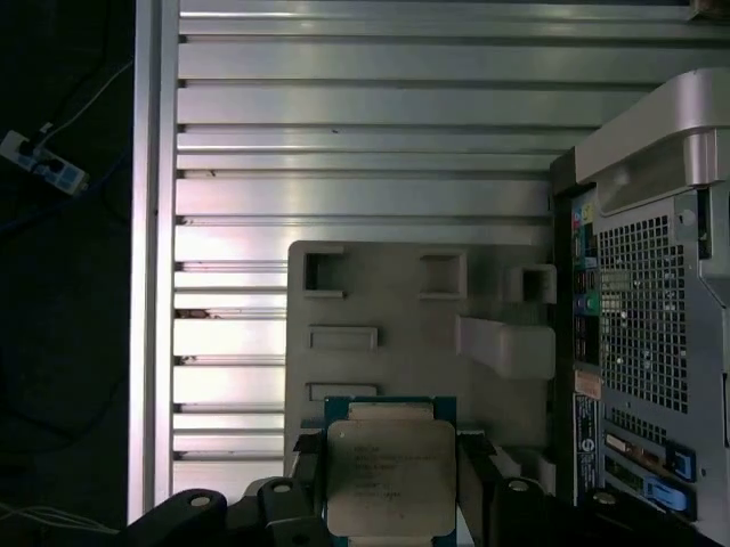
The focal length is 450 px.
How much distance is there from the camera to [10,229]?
1140 millimetres

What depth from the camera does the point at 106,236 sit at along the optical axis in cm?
117.2

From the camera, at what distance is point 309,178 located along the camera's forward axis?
0.386 metres

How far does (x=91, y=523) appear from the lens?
1156mm

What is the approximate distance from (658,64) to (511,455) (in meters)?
0.363

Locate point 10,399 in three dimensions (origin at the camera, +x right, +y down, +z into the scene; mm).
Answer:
(-921, 313, 1160)

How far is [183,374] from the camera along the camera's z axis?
37.7 cm

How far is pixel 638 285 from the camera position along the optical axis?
28.2cm

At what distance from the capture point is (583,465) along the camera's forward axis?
0.362 meters

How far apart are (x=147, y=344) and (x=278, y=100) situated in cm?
23.6

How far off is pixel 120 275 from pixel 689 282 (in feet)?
4.052

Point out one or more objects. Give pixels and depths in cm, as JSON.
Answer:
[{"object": "cpu", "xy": [390, 474], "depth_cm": 14.4}, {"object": "gray fixture plate", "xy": [388, 295], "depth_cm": 37.6}]

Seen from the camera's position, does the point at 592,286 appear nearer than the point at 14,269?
Yes

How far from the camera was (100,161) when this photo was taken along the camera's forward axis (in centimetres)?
118.9

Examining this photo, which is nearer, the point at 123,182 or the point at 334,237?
the point at 334,237

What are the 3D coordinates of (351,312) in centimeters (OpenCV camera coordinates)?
(-1.1, 2.8, 37.5)

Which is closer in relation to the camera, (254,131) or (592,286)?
(592,286)

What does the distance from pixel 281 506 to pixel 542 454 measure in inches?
13.10
